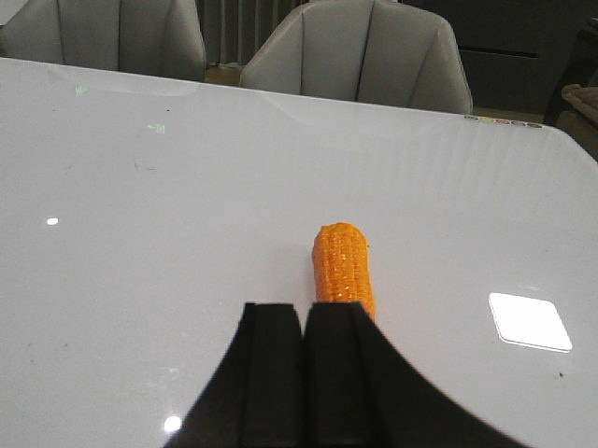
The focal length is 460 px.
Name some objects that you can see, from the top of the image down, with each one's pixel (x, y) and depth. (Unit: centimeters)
gray upholstered chair: [163, 38], 112.2 cm
gray upholstered chair: [388, 52], 99.9 cm
orange bumpy object: [339, 252], 36.7 cm

